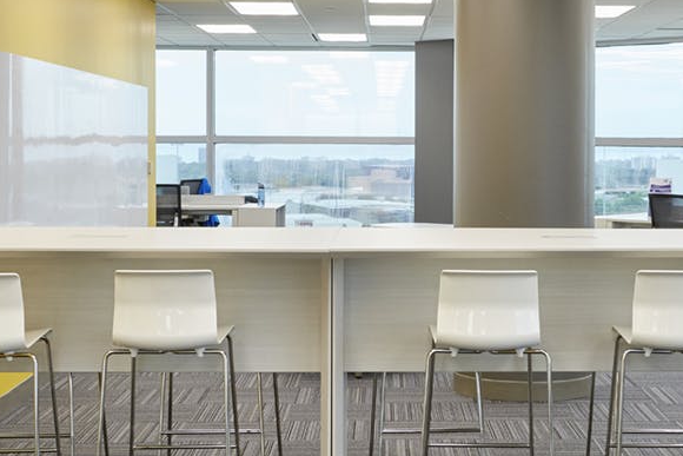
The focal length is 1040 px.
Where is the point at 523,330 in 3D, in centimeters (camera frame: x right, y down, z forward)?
(61, 34, 345)

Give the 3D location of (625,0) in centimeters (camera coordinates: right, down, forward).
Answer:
(235, -188, 844)

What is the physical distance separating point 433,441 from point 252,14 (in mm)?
5994

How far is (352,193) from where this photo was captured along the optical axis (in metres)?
13.3

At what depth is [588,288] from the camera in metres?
3.95

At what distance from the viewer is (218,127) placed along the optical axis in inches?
520

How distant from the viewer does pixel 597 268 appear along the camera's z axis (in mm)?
3958

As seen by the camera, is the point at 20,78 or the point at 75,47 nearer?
the point at 20,78

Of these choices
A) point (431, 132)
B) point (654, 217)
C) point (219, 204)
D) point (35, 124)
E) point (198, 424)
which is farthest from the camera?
point (431, 132)

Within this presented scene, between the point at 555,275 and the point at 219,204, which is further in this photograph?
the point at 219,204

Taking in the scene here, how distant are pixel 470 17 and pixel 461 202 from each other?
1041 mm

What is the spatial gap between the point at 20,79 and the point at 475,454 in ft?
10.7

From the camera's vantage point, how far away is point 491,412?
5.41m

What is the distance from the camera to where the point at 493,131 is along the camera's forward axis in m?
5.75

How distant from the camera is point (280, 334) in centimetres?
397

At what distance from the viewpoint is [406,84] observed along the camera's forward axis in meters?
13.2

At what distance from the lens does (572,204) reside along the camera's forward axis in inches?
226

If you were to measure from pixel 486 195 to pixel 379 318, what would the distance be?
6.59 ft

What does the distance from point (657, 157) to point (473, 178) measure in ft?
21.4

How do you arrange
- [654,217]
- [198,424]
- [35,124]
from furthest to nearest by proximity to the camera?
1. [654,217]
2. [35,124]
3. [198,424]

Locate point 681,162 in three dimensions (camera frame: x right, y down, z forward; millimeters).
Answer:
(3668, -712, 10980)

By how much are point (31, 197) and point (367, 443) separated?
8.48 feet

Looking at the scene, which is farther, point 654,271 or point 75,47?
point 75,47
